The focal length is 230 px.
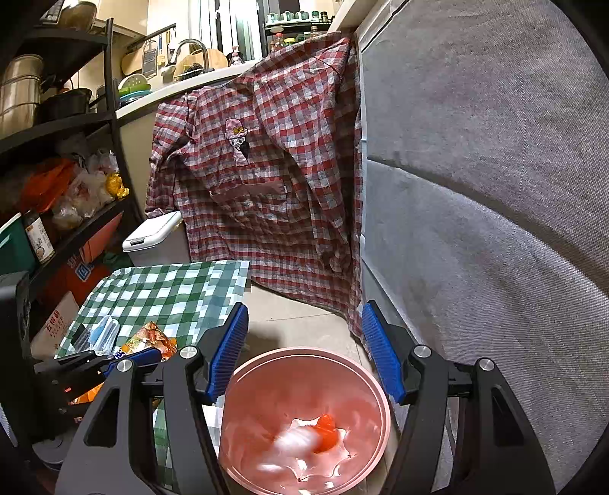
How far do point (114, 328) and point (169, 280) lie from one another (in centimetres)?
18.5

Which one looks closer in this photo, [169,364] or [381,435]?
[169,364]

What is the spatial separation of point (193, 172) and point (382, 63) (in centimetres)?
67.8

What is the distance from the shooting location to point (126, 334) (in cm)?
34.0

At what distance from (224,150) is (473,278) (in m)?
0.731

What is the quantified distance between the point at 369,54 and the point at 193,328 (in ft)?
1.737

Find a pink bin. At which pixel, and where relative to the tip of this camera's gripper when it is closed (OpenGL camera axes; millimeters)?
(244,375), offset (-97, -164, -198)

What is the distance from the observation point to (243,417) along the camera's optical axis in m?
0.322

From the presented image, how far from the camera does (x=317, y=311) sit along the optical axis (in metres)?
0.789

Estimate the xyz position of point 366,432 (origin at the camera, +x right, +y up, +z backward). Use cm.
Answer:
(9.7, -28.4, -27.2)

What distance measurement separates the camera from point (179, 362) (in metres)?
0.067

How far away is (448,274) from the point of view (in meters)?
0.182

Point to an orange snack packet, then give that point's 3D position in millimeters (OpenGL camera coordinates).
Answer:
(149, 339), at (-238, -137, -281)

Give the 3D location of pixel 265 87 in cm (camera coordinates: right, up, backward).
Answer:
(-9.5, 39.3, -46.1)

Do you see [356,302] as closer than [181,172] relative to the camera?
Yes

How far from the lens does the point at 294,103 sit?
16.95 inches

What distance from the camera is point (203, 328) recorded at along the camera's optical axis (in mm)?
353

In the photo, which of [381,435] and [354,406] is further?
[354,406]

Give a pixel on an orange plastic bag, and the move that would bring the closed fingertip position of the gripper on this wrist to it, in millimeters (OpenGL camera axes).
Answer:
(326,434), offset (42, -323, -220)

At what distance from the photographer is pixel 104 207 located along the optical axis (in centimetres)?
65.0

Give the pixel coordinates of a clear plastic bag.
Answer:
(295, 444)
